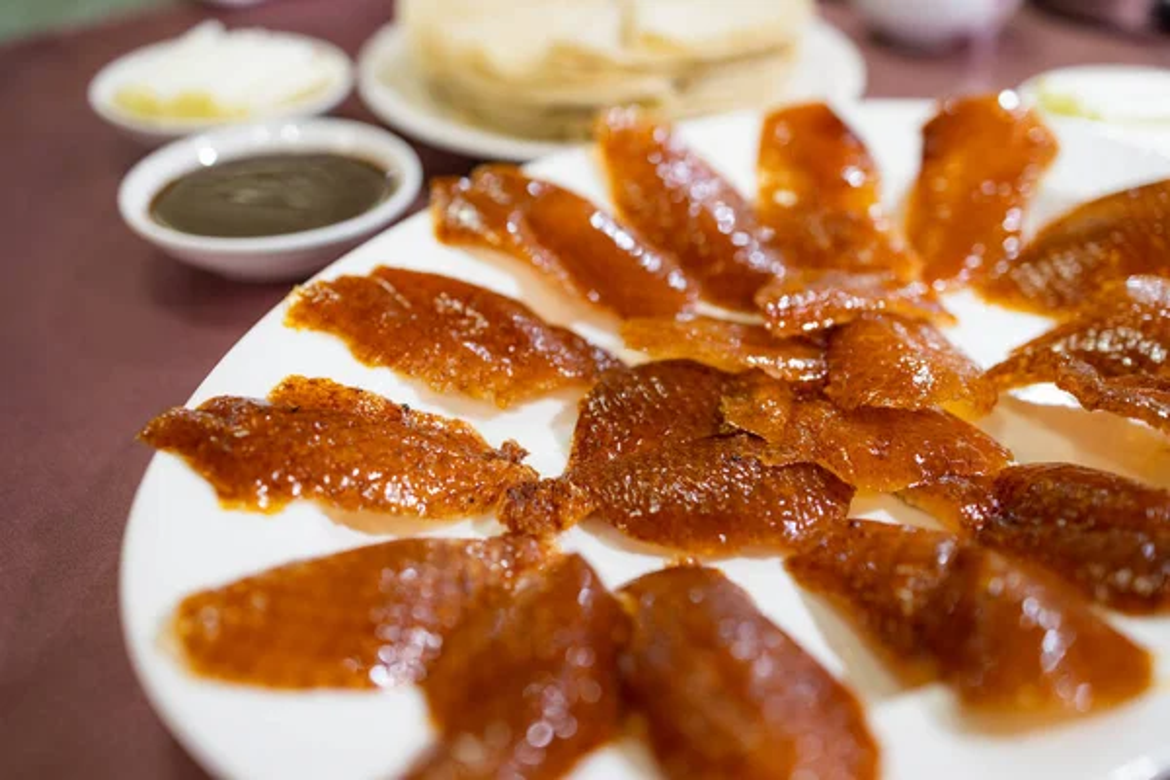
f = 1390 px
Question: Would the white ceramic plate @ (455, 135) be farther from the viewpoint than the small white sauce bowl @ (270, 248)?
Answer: yep

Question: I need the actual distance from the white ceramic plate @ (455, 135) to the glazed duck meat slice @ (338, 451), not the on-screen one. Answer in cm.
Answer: 16.5 centimetres

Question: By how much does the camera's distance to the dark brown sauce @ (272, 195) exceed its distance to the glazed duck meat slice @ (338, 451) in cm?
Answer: 11.0 centimetres

